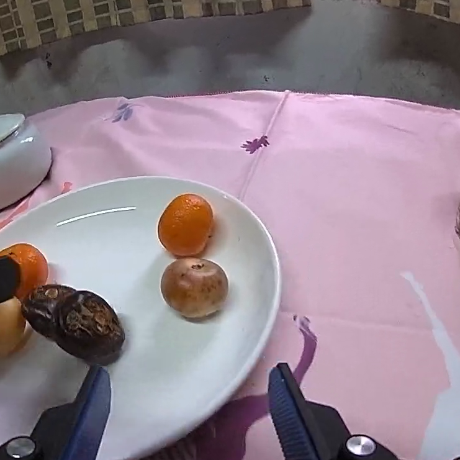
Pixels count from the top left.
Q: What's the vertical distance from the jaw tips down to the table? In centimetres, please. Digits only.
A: 8.0
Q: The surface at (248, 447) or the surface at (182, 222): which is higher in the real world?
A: surface at (182, 222)
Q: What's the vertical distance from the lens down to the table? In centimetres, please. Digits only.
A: 19.9
